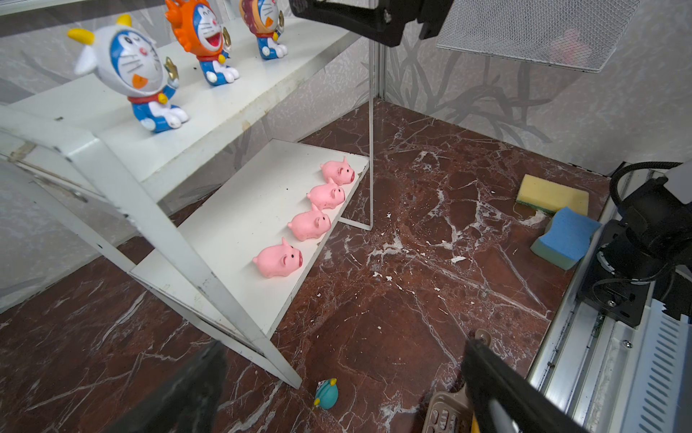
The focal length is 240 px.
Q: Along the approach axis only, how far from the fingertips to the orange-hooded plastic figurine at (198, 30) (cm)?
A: 11.8cm along the approach axis.
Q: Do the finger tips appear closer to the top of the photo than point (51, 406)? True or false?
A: True.
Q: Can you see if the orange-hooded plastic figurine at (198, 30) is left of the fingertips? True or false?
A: True.
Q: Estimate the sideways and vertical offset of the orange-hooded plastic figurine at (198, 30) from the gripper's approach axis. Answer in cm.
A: It's 8.6cm to the left and 11.5cm up in the gripper's frame.
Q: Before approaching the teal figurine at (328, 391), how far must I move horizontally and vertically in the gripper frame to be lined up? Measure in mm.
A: To center the teal figurine at (328, 391) on the tool axis, the gripper moves 18mm to the left and 228mm down.
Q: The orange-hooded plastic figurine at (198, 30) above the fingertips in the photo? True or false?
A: True.
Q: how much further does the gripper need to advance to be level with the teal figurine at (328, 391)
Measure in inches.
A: Roughly 4.6in.
